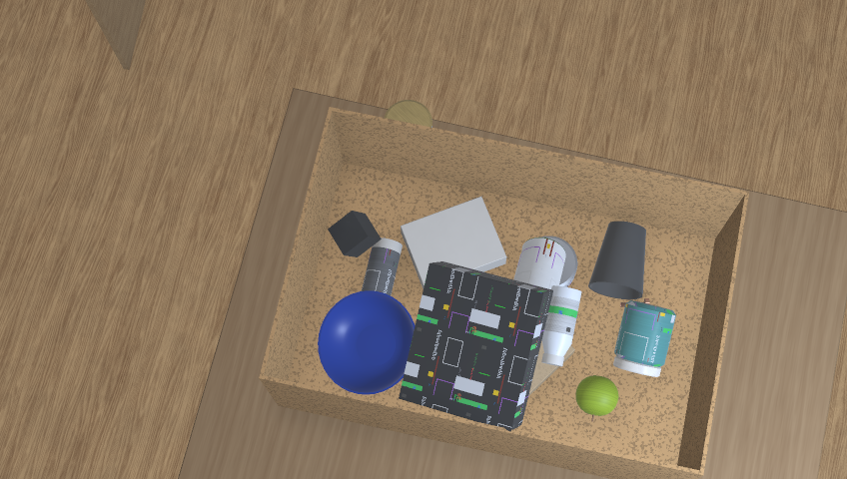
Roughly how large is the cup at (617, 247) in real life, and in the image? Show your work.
True size ≈ 12.2 cm
Edges: (615, 297), (619, 220)
Size in pixels = √((619 − 615)² + (297 − 220)²) = 77 px
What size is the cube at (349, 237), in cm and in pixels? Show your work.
True size ≈ 6.0 cm
Edges: (338, 246), (370, 222)
Size in pixels = √((370 − 338)² + (246 − 222)²) = 40 px
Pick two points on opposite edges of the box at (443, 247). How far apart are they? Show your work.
True size ≈ 13.3 cm
Edges: (412, 259), (494, 229)
Size in pixels = √((494 − 412)² + (259 − 229)²) = 87 px
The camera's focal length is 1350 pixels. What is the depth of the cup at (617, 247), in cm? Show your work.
Depth = focal length × true size ÷ size in pixels = 1350 × 12.2 ÷ 77 = 213.9 cm
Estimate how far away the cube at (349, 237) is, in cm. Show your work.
Depth = focal length × true size ÷ size in pixels = 1350 × 6.0 ÷ 40 = 202.5 cm
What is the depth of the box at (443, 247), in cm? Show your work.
Depth = focal length × true size ÷ size in pixels = 1350 × 13.3 ÷ 87 = 206.4 cm
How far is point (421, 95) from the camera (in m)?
3.173
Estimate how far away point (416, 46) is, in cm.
320.9
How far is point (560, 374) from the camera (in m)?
2.022
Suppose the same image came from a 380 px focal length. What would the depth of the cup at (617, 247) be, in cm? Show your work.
Depth = focal length × true size ÷ size in pixels = 380 × 12.2 ÷ 77 = 60.2 cm
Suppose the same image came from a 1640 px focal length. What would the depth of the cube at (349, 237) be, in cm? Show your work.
Depth = focal length × true size ÷ size in pixels = 1640 × 6.0 ÷ 40 = 246.0 cm
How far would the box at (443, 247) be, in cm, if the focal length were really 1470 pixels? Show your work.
Depth = focal length × true size ÷ size in pixels = 1470 × 13.3 ÷ 87 = 224.7 cm
